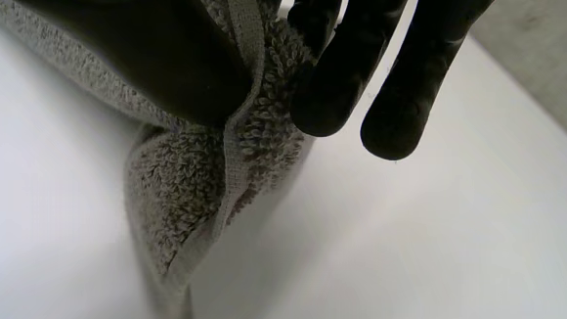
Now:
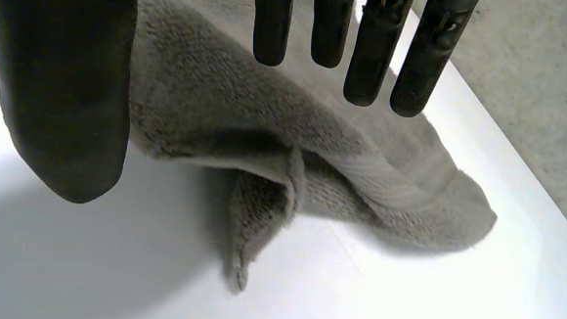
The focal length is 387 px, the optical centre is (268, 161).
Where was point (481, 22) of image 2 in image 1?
[538, 31]
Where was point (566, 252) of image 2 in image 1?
out of view
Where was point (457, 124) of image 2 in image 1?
[511, 145]
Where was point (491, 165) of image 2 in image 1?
[555, 186]
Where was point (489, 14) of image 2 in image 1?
[546, 21]
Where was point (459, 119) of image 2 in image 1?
[516, 139]
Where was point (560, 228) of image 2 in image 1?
out of view
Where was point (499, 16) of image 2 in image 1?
[557, 22]
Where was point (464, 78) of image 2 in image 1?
[526, 90]
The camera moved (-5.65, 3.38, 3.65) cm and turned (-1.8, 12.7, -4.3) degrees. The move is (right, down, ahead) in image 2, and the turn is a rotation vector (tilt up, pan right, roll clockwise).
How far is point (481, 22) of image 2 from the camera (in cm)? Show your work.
Match in image 1: (538, 31)
Lens distortion: small
With the camera's turn undone = (538, 31) rotated by (1.8, -12.7, 4.3) degrees = (436, 49)
Parallax in x = 436 − 481 = -45 px
Pixels from centre = 436 − 268 = 168 px
Depth = (focal length × move right − pixels from centre × move ahead) / parallax = (387 × (-5.65) − 168 × 3.65) / (-45) = (-2186.55 − 613.2) / (-45) = -2799.75 / (-45) = 62.2 cm
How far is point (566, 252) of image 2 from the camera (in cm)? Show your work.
Match in image 1: out of view, so can't triangulate
Estimated depth ≈ 53.7 cm
